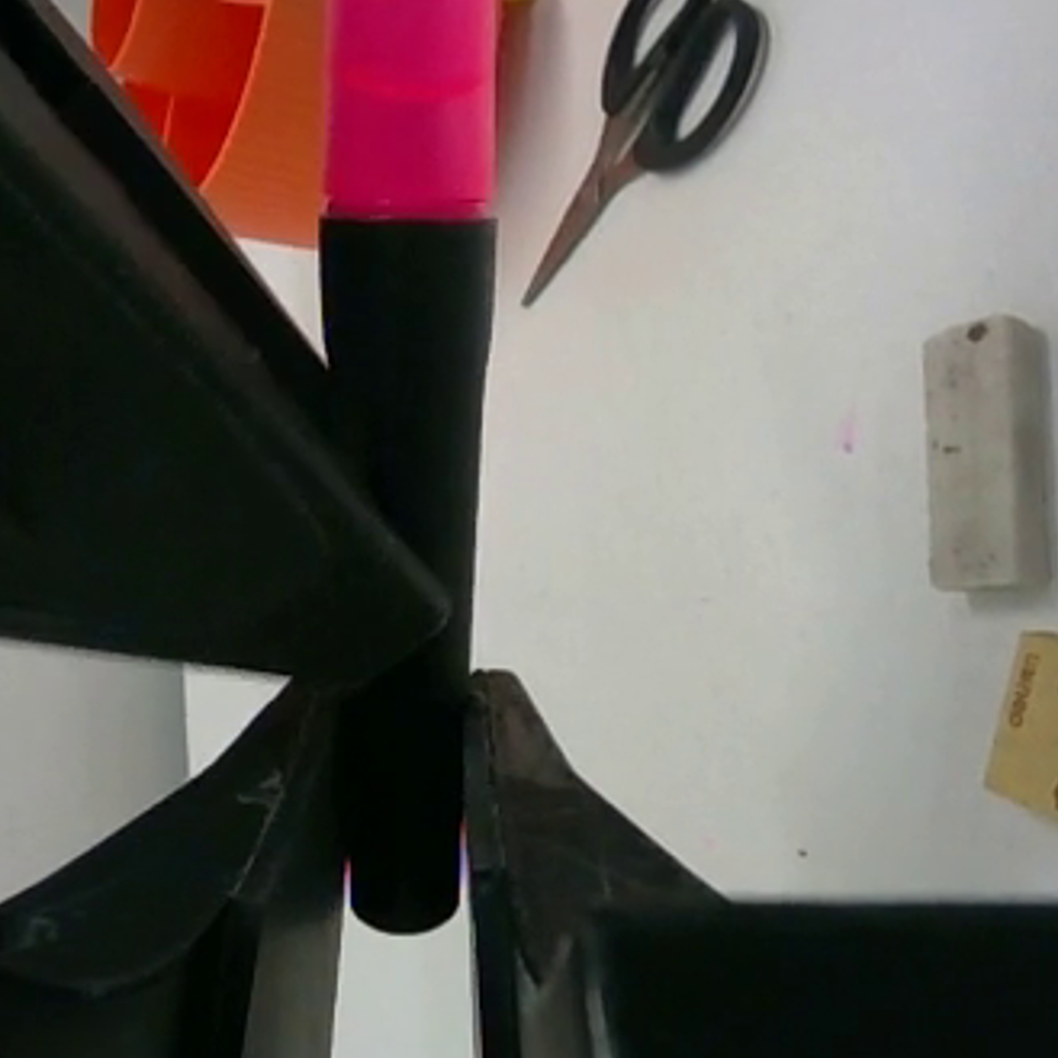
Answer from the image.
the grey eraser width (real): 2.2 cm.
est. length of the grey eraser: 5.4 cm.
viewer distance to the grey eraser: 24.9 cm.
